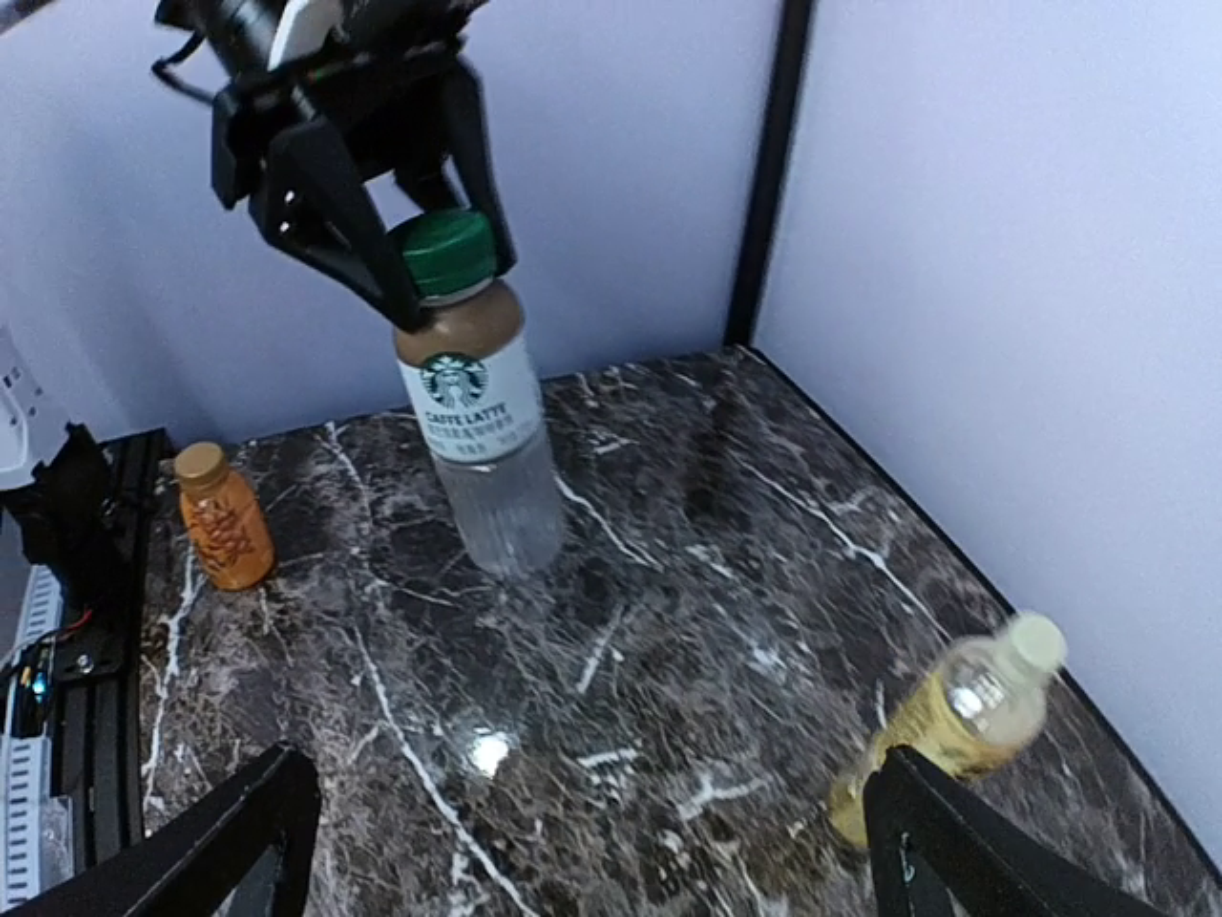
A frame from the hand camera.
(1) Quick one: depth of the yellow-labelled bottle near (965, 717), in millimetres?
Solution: Around 249 mm.
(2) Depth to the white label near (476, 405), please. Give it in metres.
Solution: About 0.244 m from the camera.
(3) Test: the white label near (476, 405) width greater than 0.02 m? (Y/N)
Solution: Y.
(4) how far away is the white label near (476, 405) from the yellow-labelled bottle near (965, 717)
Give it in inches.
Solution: roughly 10.0 in
